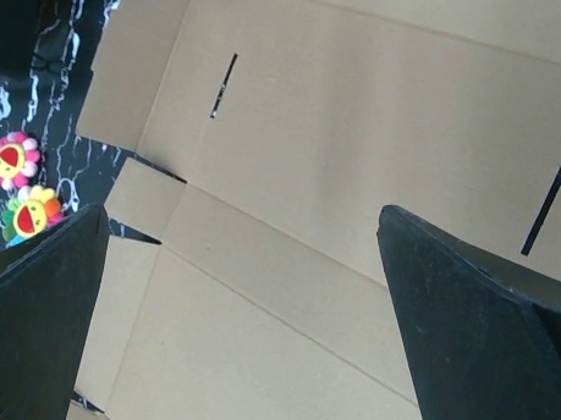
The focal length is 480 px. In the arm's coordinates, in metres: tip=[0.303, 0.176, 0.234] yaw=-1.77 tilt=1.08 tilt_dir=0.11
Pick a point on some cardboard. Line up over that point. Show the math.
Cardboard: at (419, 73)
Spot straight below the gripper: (397, 213)
Error right in the image ≈ 0.021 m
Error up in the image ≈ 0.098 m
Image right, in the arm's axes = (cos(yaw), sin(yaw)) = (cos(-1.77), sin(-1.77)) = (-0.198, -0.980)
Image up, in the arm's axes = (-sin(yaw), cos(yaw)) = (0.980, -0.198)
Move = error right × image right + error up × image up = 0.021 × (-0.198, -0.980) + 0.098 × (0.980, -0.198) = (0.092, -0.040) m
Goal = tip + move = (0.303, 0.176) + (0.092, -0.040) = (0.395, 0.136) m
Length of the move = √(0.092² + (-0.040)²) = 0.100 m
Already lined up (within 0.02 m)? 0.100 ≥ 0.02, so no
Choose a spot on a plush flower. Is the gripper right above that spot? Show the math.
Plush flower: at (15, 158)
Spot straight below the gripper: (397, 213)
Error right in the image ≈ -0.393 m
Error up in the image ≈ 0.061 m
Image right, in the arm's axes = (cos(yaw), sin(yaw)) = (cos(-1.77), sin(-1.77)) = (-0.198, -0.980)
Image up, in the arm's axes = (-sin(yaw), cos(yaw)) = (0.980, -0.198)
Move = error right × image right + error up × image up = -0.393 × (-0.198, -0.980) + 0.061 × (0.980, -0.198) = (0.138, 0.373) m
Goal = tip + move = (0.303, 0.176) + (0.138, 0.373) = (0.441, 0.549) m
Length of the move = √(0.138² + 0.373²) = 0.398 m
Lined up (within 0.02 m)? 0.398 ≥ 0.02, so no
